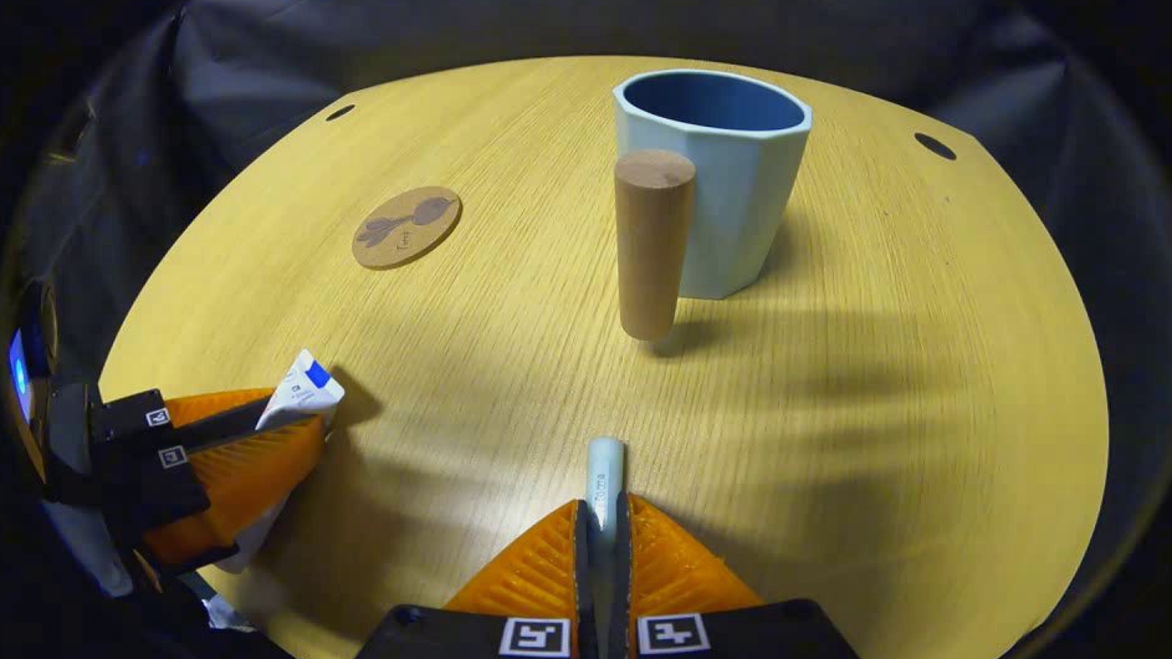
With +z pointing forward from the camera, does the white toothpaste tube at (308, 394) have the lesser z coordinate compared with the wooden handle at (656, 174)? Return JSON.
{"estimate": "no"}
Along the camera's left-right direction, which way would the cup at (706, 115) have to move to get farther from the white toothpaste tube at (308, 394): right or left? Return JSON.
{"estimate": "right"}
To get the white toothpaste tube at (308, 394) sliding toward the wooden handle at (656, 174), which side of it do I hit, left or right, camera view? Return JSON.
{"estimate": "left"}
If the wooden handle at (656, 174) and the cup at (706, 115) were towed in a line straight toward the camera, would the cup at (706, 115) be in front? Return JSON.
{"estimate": "no"}
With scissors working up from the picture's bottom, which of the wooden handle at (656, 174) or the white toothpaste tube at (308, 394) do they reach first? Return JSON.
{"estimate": "the white toothpaste tube"}
